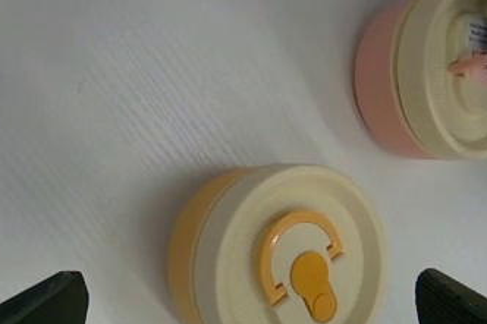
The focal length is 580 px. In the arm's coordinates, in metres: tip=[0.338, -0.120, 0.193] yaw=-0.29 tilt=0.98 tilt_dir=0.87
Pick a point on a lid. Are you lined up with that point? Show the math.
Lid: at (288, 273)
Spot straight below the gripper: (79, 248)
Offset right in the image ≈ 0.094 m
Offset up in the image ≈ -0.013 m
Image right, in the arm's axes = (cos(yaw), sin(yaw)) = (cos(-0.29), sin(-0.29)) = (0.958, -0.286)
Image up, in the arm's axes = (-sin(yaw), cos(yaw)) = (0.286, 0.958)
Move = offset right * image right + offset up * image up = 0.094 * (0.958, -0.286) + (-0.013) * (0.286, 0.958) = (0.086, -0.039) m
Goal = tip + move = (0.338, -0.120) + (0.086, -0.039) = (0.424, -0.159) m
Length of the move = sqrt(0.086^2 + (-0.039)^2) = 0.094 m
Lined up (within 0.02 m)? 0.094 >= 0.02, so no
